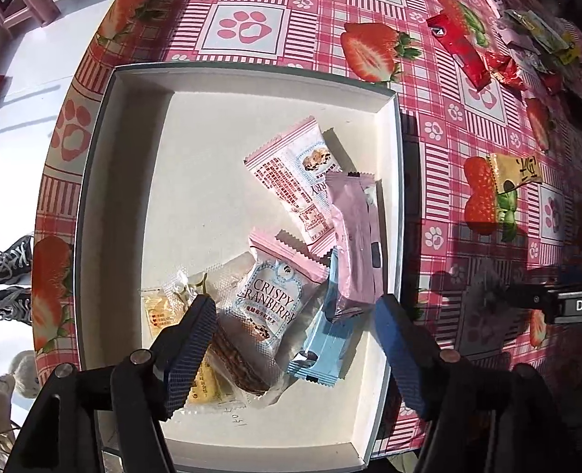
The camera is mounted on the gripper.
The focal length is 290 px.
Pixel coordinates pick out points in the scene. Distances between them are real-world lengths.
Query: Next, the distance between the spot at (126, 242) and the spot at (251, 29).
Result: around 210 mm
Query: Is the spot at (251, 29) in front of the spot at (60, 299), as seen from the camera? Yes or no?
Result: no
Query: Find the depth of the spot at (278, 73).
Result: around 178 mm
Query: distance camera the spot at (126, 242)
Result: around 185 mm
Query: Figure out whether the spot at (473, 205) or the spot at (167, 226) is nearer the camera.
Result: the spot at (167, 226)
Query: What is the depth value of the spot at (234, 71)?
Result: around 175 mm
